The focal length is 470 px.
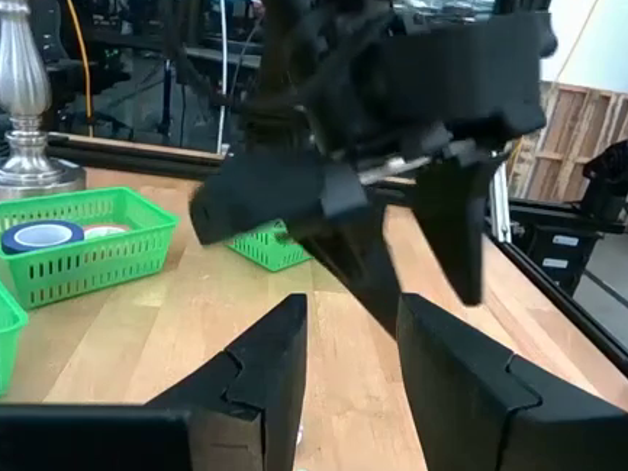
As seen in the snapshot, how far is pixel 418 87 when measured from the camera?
0.638 feet

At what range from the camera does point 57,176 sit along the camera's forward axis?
586 millimetres

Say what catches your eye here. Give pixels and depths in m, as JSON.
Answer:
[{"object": "blue tape roll", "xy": [39, 238], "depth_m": 0.402}]

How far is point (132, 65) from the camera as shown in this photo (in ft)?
9.60

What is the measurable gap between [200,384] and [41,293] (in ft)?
1.24

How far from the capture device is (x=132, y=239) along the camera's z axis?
0.42 meters

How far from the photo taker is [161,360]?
34.6 centimetres

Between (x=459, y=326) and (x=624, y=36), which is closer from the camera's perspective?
(x=459, y=326)

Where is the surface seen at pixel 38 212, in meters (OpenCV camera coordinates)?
(-0.266, -0.022, 0.447)

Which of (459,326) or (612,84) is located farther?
(612,84)

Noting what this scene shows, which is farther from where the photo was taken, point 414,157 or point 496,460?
point 414,157

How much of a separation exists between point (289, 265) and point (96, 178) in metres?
0.35

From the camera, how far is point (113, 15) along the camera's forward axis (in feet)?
9.03

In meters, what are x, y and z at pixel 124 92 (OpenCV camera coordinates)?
(-1.227, -0.927, 2.992)

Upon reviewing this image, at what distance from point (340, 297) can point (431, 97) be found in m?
0.31

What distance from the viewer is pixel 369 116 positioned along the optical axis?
0.21m

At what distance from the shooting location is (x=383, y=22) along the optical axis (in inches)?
8.21

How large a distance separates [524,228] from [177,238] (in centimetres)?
57.1
